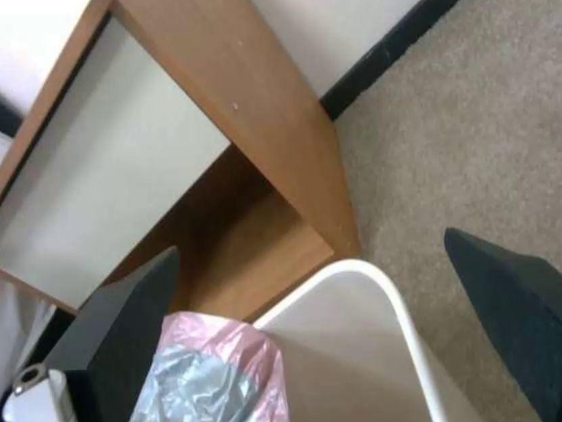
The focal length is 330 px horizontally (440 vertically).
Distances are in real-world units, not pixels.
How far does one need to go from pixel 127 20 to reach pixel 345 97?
507mm

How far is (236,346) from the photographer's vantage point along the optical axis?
22.6 cm

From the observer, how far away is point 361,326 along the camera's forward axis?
0.232m

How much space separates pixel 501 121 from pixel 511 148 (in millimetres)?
43

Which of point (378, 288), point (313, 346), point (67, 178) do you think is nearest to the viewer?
point (378, 288)

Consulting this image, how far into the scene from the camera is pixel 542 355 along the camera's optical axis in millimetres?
77

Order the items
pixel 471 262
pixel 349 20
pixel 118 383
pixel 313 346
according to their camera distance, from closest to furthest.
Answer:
1. pixel 118 383
2. pixel 471 262
3. pixel 313 346
4. pixel 349 20

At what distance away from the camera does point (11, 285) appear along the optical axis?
53.2 centimetres

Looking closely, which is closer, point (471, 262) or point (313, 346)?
point (471, 262)

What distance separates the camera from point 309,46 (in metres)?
0.662

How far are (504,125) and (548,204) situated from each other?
0.117 m

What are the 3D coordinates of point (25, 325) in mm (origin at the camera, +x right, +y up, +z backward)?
(-405, -136, -525)

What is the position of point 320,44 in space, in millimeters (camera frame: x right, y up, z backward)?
(80, 251, -660)

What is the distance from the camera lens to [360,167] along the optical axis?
0.636 meters

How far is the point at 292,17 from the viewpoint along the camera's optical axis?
24.77 inches

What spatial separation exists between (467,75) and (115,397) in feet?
2.040

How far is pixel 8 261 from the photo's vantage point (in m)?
0.460

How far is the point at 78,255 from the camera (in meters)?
0.461

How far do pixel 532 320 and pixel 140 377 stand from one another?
10.5 cm

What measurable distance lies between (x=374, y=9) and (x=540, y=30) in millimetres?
271

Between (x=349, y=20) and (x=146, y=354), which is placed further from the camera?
(x=349, y=20)

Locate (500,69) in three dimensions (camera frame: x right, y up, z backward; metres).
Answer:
(0.347, 0.168, -0.509)
